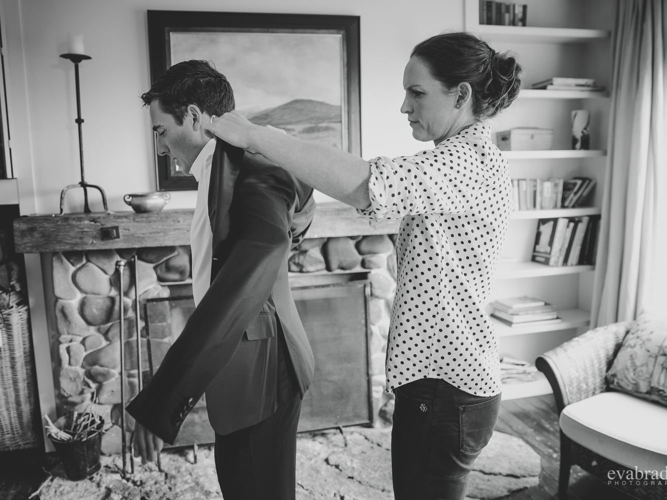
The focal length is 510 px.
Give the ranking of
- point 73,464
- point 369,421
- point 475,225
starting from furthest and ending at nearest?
1. point 369,421
2. point 73,464
3. point 475,225

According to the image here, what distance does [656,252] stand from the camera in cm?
273

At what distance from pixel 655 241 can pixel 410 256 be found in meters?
2.32

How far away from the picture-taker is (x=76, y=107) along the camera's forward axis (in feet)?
8.46

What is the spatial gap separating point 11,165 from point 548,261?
3.07 meters

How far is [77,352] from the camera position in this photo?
2.59 m

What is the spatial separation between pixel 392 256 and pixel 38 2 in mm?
2205

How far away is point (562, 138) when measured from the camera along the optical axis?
11.1ft

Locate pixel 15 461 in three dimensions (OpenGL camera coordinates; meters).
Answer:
(-1.63, -1.09, -2.60)

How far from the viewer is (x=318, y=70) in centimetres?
278

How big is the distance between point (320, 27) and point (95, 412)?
2.37 meters

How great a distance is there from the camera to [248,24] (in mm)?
2668

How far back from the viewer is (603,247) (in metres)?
3.00

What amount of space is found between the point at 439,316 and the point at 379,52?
7.35 feet

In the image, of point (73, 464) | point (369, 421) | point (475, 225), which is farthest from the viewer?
point (369, 421)

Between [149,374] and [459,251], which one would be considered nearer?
[459,251]

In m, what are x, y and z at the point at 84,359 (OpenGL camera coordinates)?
(-1.28, -0.56, -2.61)

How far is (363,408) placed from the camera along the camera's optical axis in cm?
285

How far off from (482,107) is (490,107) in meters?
0.02

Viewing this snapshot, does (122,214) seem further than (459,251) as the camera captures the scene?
Yes

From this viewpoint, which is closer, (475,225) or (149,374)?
(475,225)

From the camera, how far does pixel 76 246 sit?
2.39m

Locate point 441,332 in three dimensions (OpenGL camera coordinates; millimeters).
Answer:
(219, -168, -1028)
